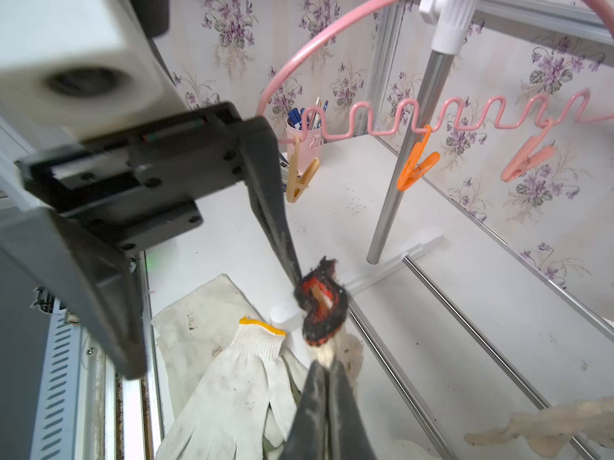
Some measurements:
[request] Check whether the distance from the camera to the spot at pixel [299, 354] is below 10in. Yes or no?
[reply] No.
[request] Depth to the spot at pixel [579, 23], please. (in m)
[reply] 0.384
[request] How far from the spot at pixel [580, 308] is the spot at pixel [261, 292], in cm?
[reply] 62.7
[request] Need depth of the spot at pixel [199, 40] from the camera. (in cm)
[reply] 58.9
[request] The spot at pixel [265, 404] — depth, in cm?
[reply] 34.1
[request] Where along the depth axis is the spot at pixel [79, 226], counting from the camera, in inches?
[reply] 5.0
